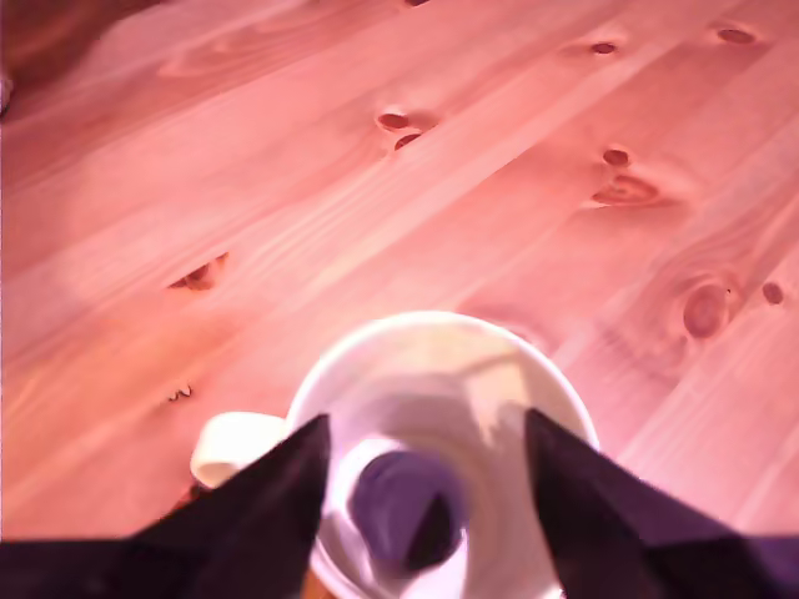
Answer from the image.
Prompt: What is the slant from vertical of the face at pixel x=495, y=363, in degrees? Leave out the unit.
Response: 22

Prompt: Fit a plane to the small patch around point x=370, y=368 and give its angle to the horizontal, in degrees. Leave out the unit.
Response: 75

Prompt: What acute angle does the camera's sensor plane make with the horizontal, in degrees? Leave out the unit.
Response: 33

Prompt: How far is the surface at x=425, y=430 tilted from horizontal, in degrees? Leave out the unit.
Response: 62

